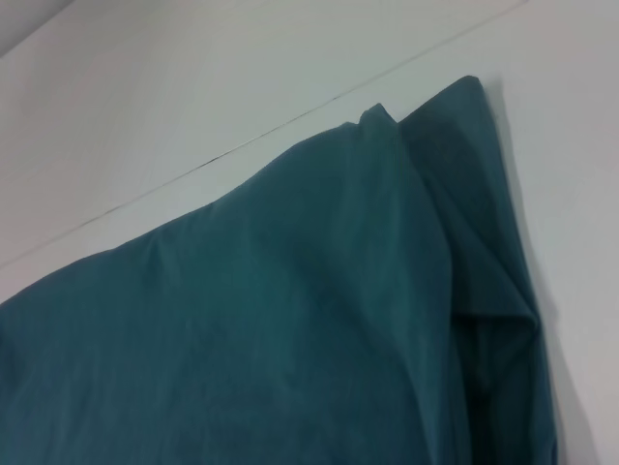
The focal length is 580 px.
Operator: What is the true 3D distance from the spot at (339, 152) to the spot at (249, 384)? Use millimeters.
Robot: Straight line: 136 mm.
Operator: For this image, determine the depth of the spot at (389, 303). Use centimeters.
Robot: 26.5 cm, roughly.
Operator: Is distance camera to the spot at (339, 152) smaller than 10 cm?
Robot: No.
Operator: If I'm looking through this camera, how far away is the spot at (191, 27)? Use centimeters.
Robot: The camera is 62.7 cm from the spot at (191, 27).
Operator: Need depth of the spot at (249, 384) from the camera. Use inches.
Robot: 11.9 in from the camera.
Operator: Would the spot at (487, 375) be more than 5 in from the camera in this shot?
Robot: Yes.
